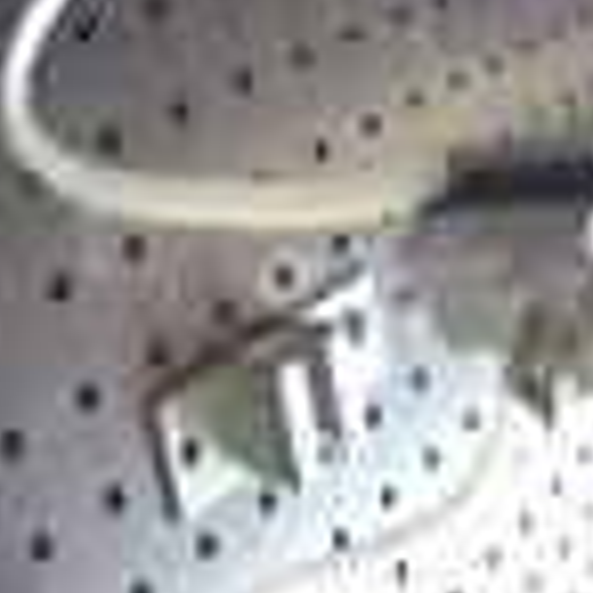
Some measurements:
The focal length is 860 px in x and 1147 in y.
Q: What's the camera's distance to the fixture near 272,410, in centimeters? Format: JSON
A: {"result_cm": 24.7}
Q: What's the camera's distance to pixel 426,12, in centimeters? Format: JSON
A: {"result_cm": 31.3}
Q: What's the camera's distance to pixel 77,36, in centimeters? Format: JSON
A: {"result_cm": 23.1}
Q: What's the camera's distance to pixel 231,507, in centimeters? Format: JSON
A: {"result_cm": 26.5}
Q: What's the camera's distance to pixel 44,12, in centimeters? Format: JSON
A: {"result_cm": 20.6}
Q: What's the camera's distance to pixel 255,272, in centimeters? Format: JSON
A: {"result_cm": 26.8}
